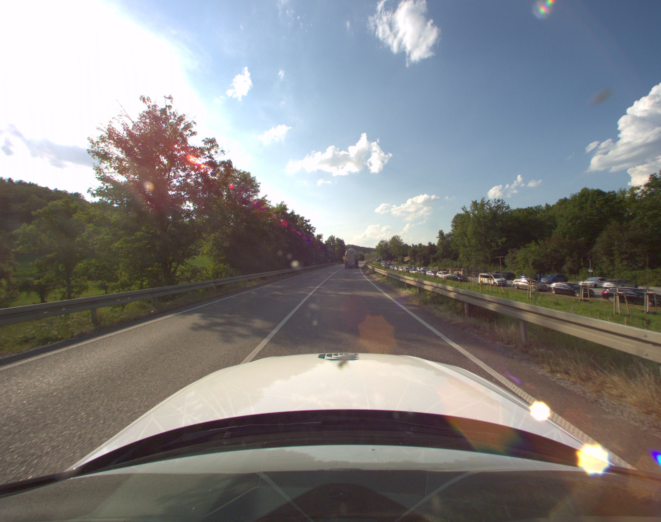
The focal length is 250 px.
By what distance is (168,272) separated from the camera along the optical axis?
17039mm

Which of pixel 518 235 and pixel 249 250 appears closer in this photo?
pixel 249 250

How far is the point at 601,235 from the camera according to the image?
4354 centimetres

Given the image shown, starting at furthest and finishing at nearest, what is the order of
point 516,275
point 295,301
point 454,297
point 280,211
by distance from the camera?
point 516,275 > point 280,211 > point 295,301 > point 454,297

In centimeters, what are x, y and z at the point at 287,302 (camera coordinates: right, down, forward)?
(-182, 162, 947)

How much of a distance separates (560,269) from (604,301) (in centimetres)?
2481

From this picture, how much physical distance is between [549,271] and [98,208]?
66.0 metres

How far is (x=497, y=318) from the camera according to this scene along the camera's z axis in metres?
6.23

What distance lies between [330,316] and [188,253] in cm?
1263

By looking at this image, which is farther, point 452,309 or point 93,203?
point 93,203

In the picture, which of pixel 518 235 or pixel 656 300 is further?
pixel 518 235

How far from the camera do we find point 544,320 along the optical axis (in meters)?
3.89

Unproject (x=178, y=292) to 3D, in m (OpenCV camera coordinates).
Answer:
(-5.97, 1.25, 9.42)

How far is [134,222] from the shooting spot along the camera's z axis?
16716 millimetres

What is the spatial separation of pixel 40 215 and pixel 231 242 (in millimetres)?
40405

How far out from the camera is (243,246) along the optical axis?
25007 millimetres

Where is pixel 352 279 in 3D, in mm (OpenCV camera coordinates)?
(1480, 1652, 21101)

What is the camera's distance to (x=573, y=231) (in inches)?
1901

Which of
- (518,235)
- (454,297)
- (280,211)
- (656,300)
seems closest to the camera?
(454,297)

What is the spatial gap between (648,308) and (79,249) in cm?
6917

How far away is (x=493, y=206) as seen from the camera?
6313cm

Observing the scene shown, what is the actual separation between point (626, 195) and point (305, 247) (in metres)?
69.2

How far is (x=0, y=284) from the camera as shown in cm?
3937
